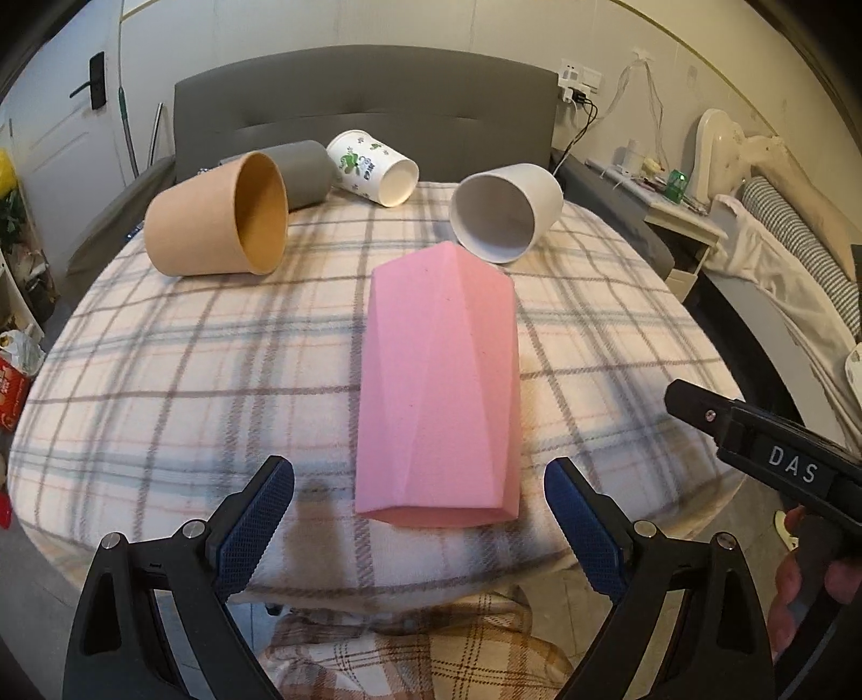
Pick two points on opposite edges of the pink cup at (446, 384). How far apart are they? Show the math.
Real span ~ 5.2 cm
Opposite edges: (361, 383), (519, 386)
Apparent span = sqrt((519 - 361)**2 + (386 - 383)**2) = 158 px
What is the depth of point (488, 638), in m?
0.151
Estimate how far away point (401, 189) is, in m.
0.293
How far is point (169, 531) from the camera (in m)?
0.099
